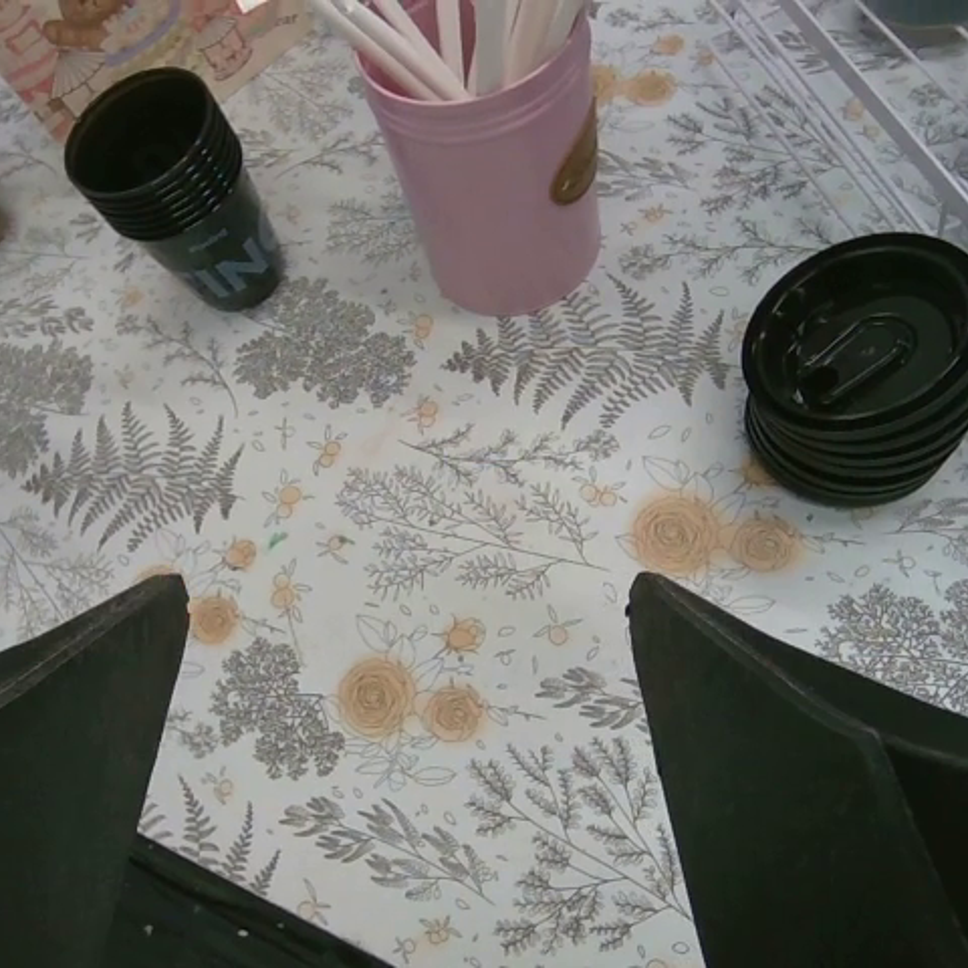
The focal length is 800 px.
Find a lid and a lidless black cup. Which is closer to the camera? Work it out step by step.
Lid: pixel (870, 331), depth ≈ 32.6 cm
Lidless black cup: pixel (154, 150), depth ≈ 46.8 cm
Comparison: 32.6 < 46.8
Closer to the camera: lid
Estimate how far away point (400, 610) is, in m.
0.419
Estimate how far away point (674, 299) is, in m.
0.445
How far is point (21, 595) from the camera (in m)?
0.485
